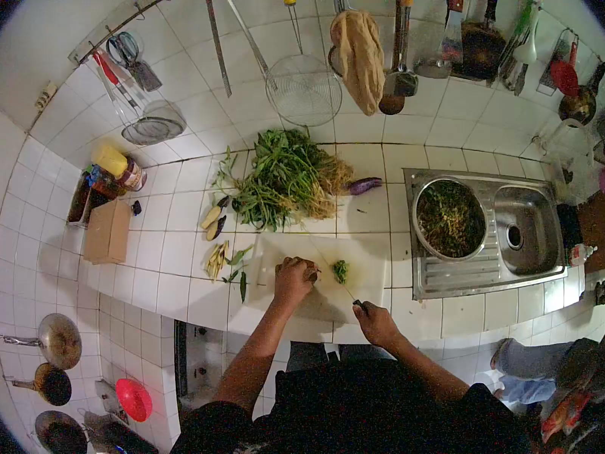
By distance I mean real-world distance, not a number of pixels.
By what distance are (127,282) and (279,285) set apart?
689 mm

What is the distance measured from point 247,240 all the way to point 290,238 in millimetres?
134

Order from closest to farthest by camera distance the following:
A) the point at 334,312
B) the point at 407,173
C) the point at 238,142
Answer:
1. the point at 334,312
2. the point at 407,173
3. the point at 238,142

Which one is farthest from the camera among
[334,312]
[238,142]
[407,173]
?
[238,142]

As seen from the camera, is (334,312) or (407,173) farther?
(407,173)

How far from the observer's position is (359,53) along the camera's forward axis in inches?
12.35

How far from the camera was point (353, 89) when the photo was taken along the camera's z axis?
0.37 meters

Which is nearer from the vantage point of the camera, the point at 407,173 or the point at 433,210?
the point at 433,210

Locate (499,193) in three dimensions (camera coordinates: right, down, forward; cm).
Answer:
(69.0, -11.6, 59.7)

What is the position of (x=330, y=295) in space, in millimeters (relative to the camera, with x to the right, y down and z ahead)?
(73, 182, 600)

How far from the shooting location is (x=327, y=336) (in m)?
0.57

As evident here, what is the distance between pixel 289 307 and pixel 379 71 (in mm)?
524

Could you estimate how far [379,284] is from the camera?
588 millimetres

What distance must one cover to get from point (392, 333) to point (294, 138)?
593 millimetres

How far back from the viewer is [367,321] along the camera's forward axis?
18.14 inches

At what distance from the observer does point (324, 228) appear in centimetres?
66.2

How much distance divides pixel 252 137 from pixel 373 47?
501 mm

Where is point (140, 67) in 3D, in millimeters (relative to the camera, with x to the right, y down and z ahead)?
(-429, -418, 394)

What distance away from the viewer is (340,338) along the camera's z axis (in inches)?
22.44

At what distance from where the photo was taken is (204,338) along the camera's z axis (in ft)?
4.07

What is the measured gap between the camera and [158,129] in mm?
579

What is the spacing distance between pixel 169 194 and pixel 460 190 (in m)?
1.01

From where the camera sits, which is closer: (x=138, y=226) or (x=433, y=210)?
(x=433, y=210)
